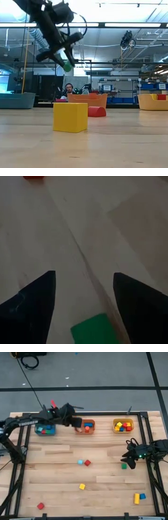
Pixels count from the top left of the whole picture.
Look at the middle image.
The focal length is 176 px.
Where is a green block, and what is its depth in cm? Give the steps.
Pixel: (95, 328)
Endpoints: (70, 328), (113, 328)
Size in pixels = 113 − 70 = 43 px
Physical size ≈ 4.0 cm
Depth = focal length × physical size ÷ size in pixels = 176 × 4.0 ÷ 43 = 16.4 cm
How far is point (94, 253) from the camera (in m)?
0.194
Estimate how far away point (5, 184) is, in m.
0.308
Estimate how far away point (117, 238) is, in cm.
18.9
